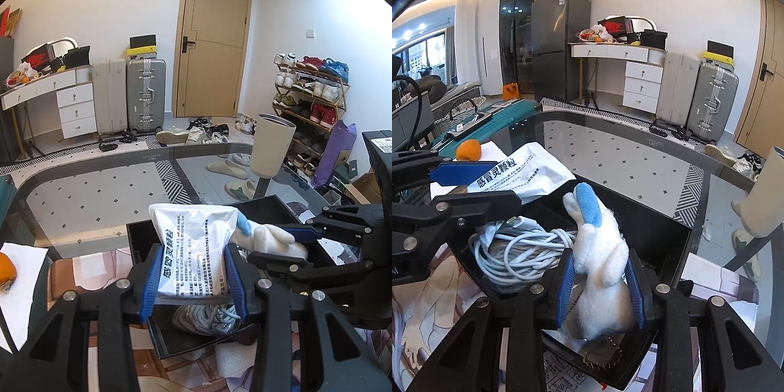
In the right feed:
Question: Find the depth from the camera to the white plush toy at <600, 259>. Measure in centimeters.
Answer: 10.2 cm.

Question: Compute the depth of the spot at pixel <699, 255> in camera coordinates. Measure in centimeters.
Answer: 18.3 cm.

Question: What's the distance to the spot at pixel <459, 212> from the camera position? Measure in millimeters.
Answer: 79 mm.

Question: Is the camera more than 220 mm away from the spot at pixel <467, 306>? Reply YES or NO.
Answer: NO.

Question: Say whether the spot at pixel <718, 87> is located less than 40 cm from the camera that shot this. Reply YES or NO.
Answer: NO.

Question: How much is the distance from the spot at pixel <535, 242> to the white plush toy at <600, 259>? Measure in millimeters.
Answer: 54 mm.

